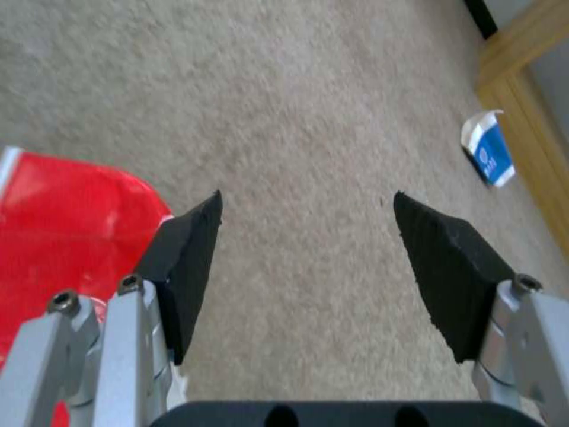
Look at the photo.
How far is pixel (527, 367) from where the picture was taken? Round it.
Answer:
0.07 m.
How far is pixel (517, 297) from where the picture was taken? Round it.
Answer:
0.08 m.
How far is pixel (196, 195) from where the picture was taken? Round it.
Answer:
0.22 m.
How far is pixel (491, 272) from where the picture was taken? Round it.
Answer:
0.09 m.
